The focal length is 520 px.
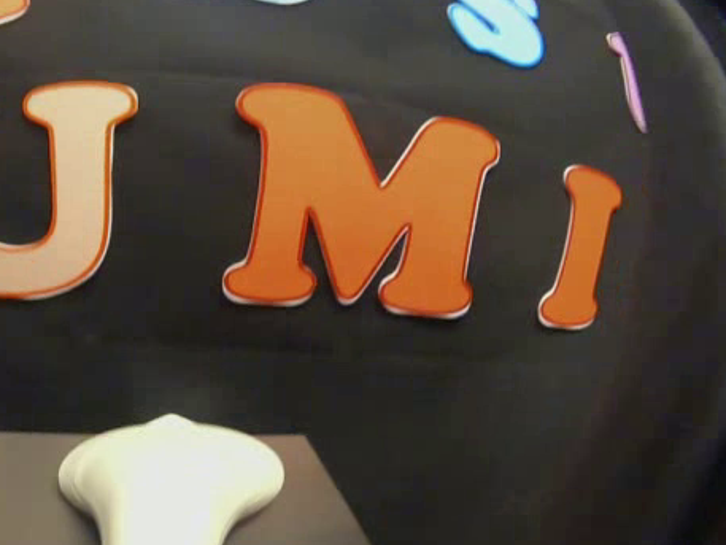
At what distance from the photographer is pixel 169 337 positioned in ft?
2.065

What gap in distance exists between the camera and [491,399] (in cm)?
81.2

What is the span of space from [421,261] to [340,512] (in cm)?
49.7

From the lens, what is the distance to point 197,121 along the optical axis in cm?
59.6

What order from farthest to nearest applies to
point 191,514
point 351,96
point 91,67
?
point 351,96 > point 91,67 > point 191,514

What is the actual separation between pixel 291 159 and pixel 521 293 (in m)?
0.400

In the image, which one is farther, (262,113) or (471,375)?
(471,375)

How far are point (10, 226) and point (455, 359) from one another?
64.9 centimetres

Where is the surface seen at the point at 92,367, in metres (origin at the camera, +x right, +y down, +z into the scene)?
(-0.353, 0.140, 0.606)

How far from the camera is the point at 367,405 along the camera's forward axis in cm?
74.2

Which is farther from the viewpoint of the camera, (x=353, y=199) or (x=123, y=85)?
(x=353, y=199)

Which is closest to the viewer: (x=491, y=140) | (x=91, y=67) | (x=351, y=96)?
(x=91, y=67)

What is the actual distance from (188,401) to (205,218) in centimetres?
28.4

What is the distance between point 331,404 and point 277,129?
16.84 inches

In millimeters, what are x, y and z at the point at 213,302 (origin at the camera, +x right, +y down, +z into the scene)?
(-188, 43, 639)

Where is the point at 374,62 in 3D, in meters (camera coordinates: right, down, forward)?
(0.048, -0.316, 0.650)

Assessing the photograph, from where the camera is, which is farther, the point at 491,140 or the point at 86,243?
the point at 491,140

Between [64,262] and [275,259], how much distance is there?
0.874ft

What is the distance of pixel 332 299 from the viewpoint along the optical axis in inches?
27.10

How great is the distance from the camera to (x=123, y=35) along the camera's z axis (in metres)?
0.554

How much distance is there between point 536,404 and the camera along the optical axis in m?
0.843

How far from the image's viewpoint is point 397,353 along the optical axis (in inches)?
29.02

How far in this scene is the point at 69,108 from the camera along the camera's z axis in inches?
21.26
